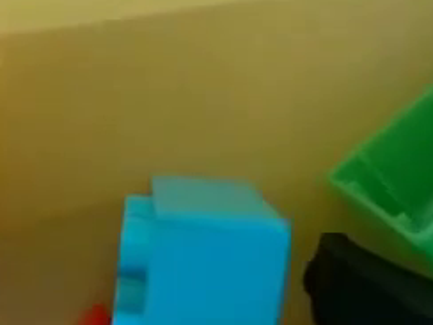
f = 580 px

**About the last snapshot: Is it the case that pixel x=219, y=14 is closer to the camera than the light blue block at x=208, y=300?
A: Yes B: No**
B: No

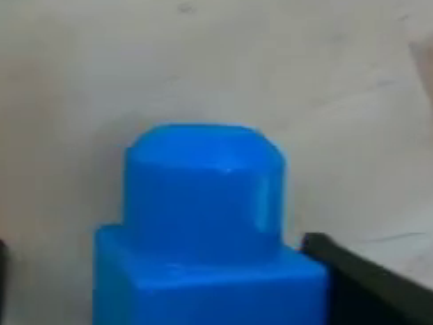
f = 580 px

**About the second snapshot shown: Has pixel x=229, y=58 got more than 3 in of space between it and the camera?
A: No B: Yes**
B: Yes

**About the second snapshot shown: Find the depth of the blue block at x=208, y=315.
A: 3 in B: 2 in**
A: 3 in

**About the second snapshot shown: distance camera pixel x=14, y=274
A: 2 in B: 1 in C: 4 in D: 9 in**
C: 4 in

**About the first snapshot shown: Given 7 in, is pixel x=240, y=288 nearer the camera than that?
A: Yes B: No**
A: Yes

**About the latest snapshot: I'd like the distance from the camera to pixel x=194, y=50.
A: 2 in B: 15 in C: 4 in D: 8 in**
C: 4 in

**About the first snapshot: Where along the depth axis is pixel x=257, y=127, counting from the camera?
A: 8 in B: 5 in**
B: 5 in

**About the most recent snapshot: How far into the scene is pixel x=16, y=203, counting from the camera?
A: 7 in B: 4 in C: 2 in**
B: 4 in

